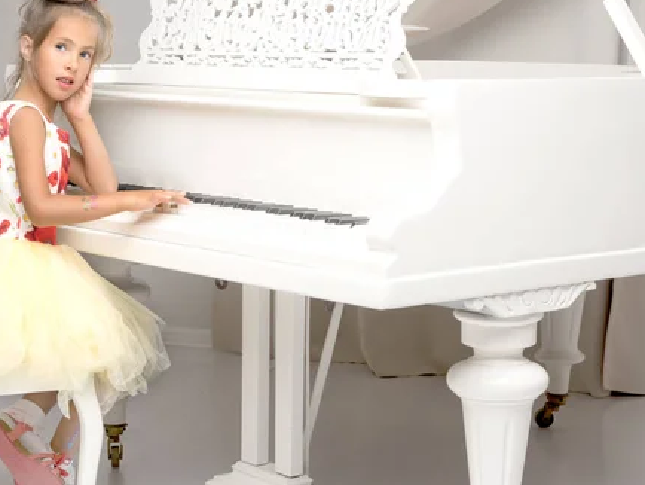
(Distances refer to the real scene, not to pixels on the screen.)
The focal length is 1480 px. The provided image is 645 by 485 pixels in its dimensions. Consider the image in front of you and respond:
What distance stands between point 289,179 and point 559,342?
57.7 inches

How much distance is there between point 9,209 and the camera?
288 cm

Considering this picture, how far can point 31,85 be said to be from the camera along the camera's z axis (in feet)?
9.53

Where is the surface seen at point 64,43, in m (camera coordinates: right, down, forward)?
(-0.50, -0.39, 2.87)

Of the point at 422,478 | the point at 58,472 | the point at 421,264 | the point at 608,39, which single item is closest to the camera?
the point at 421,264

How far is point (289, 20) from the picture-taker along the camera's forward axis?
2.76m

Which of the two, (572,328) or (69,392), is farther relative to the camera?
(572,328)

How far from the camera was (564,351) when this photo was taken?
4023mm

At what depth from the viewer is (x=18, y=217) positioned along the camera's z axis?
2878 mm

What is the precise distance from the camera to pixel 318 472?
11.9 feet

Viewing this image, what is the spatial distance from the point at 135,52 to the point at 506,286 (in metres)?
2.87

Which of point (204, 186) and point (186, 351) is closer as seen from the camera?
point (204, 186)

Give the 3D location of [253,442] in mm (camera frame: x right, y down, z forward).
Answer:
(-146, 421, 3120)

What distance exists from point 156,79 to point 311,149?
48 centimetres

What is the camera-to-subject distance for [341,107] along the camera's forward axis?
2.65 metres

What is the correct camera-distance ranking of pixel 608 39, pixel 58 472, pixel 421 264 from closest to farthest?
pixel 421 264 < pixel 58 472 < pixel 608 39

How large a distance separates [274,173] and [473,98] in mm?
498

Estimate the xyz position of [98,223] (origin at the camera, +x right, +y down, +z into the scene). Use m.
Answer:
(-0.44, -0.04, 2.91)

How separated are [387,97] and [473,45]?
215cm

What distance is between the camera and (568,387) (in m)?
4.35

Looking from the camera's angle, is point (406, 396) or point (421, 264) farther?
point (406, 396)

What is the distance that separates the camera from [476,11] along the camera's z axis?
13.7 feet

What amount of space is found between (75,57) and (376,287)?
0.90 metres
